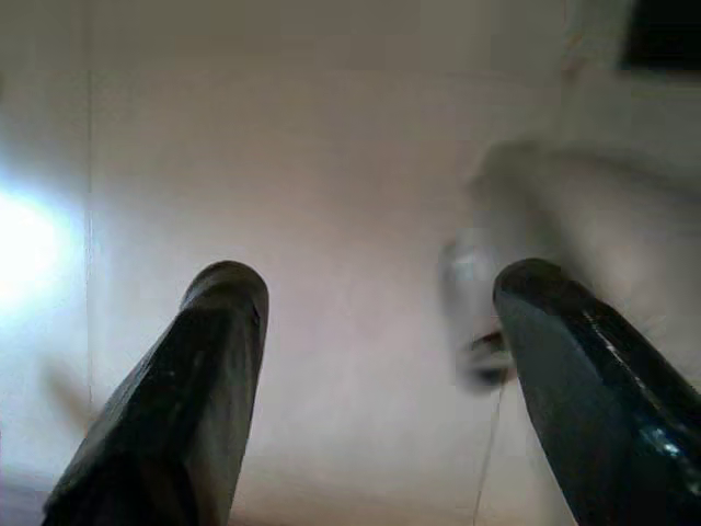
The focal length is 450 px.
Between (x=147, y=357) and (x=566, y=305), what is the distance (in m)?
0.068

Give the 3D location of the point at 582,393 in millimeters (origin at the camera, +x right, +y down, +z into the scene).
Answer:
(35, 21, 68)

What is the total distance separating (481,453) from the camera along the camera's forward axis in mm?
677

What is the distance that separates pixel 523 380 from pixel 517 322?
0.040ft

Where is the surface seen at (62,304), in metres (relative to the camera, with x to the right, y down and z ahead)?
(-0.478, 0.077, 0.737)

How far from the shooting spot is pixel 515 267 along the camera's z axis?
0.101m

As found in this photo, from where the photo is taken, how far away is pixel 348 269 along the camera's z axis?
25.74 inches

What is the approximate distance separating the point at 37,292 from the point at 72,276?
76mm

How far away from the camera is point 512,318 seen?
3.75 inches

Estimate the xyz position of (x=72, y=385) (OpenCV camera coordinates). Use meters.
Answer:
(-0.476, 0.217, 0.759)

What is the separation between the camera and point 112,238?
710 millimetres

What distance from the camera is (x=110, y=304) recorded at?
28.40 inches

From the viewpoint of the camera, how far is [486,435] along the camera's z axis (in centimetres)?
66.7

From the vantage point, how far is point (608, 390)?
0.205ft

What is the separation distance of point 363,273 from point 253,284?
55.4 centimetres

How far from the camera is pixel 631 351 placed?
0.213ft

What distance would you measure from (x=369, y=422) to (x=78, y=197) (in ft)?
1.913
